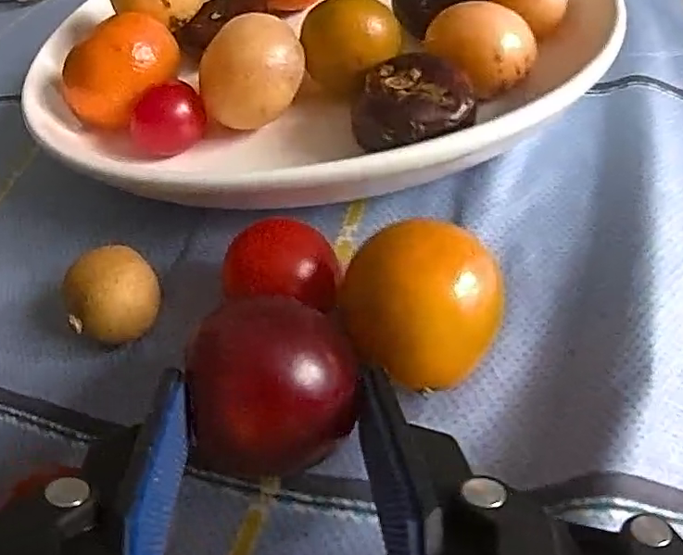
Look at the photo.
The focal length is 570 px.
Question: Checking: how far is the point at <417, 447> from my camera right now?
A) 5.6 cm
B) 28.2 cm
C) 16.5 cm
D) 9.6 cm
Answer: D

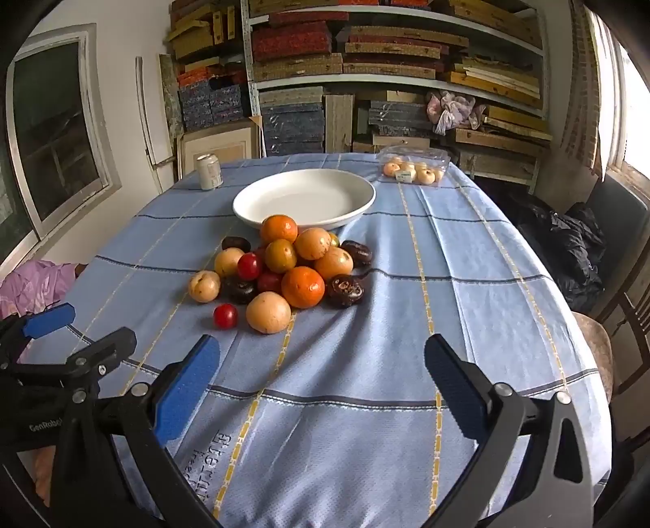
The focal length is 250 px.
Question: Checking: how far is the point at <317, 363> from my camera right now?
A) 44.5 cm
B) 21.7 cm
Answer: B

